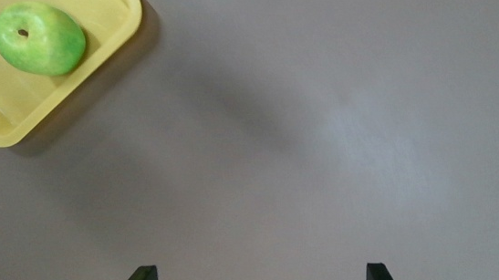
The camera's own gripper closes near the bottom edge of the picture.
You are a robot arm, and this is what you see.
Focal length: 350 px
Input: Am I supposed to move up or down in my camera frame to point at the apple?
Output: up
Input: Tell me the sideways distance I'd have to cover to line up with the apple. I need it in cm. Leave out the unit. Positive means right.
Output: -24.3
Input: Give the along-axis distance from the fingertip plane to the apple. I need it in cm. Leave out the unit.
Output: 22.0
